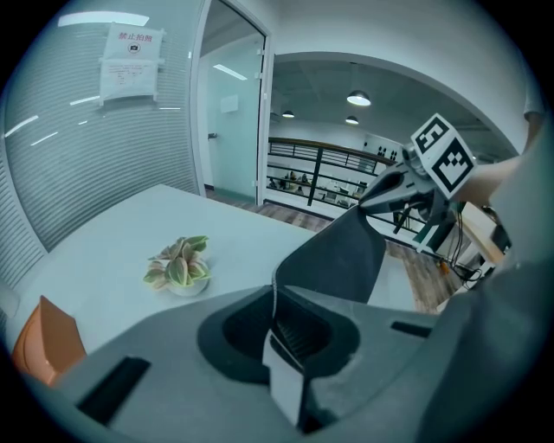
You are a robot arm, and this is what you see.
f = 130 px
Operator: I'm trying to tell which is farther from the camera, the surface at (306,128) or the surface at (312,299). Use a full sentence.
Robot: Seen from the camera, of the surface at (306,128) and the surface at (312,299) the further one is the surface at (306,128).
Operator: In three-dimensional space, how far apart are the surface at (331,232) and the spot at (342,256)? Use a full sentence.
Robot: The surface at (331,232) and the spot at (342,256) sit about 37 millimeters from each other.
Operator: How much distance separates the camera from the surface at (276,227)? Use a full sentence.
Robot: The surface at (276,227) appears at a camera distance of 309 millimeters.
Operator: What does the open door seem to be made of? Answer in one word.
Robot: Glass
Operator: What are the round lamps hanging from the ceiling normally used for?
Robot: Lighting the room
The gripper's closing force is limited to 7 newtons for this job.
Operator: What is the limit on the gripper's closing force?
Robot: The closing force is limited to 7 newtons.
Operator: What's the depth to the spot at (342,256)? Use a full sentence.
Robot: From the lens, the spot at (342,256) is about 164 millimeters away.
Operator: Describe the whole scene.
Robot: A white table in an indoor space holds a small potted succulent, with an orange-brown object at its left edge. Behind it are a glass partition with notices taped to it and an open doorway. On the right, an arm reaches in beside a dark gripper carrying black-and-white markers, with railings and shelves in the background.
